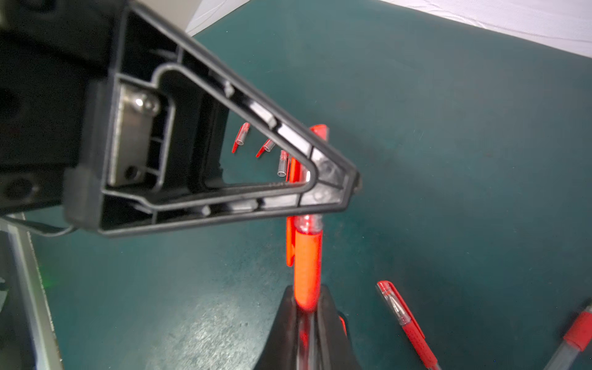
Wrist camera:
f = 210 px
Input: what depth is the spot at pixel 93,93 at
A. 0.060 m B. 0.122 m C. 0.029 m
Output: A.
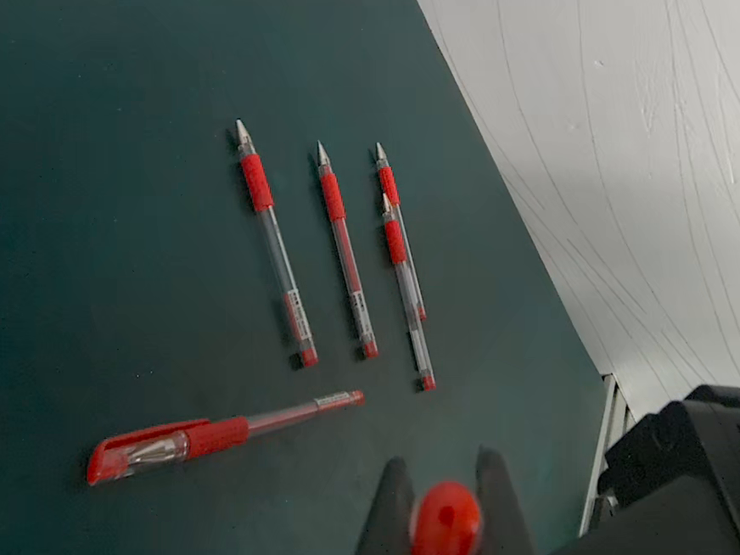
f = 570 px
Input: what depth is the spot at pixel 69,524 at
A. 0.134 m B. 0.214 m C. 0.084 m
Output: B.
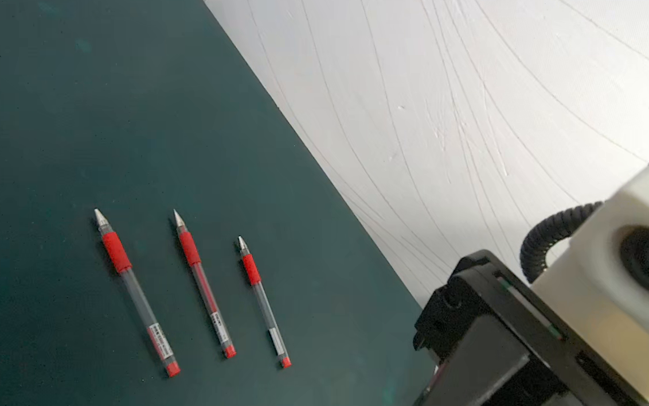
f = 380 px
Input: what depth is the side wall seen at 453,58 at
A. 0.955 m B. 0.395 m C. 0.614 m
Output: C.
